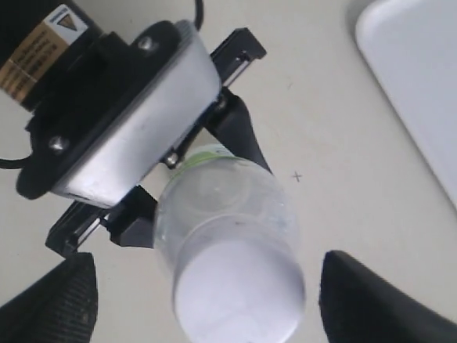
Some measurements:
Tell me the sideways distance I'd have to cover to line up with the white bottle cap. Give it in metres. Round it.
0.01 m right

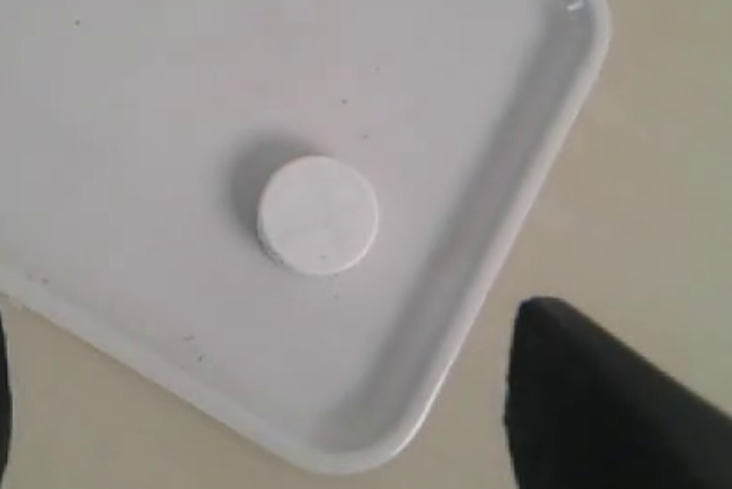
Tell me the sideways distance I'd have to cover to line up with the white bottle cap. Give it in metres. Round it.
0.02 m right

